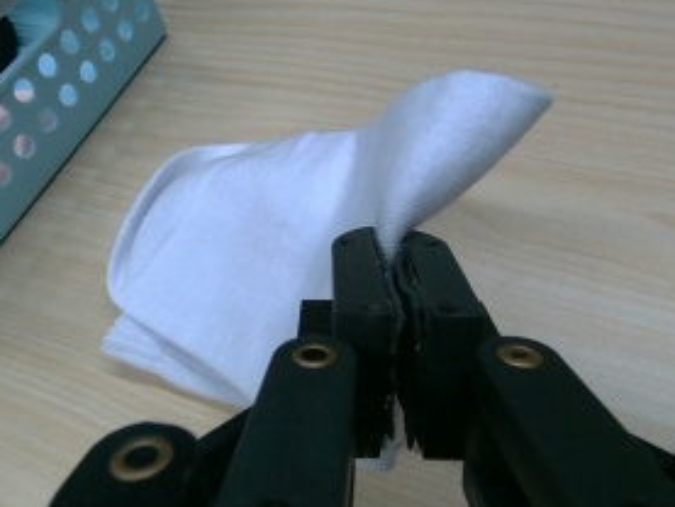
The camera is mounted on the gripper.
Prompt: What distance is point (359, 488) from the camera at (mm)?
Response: Estimated at 145 millimetres.

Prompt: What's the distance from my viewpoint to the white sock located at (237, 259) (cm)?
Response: The depth is 17.9 centimetres.

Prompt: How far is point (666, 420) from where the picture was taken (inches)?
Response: Point (666, 420) sits about 5.6 inches away.

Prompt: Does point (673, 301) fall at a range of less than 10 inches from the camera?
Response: Yes.

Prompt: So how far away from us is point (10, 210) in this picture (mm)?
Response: It's 210 millimetres away.

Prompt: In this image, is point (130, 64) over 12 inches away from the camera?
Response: No.

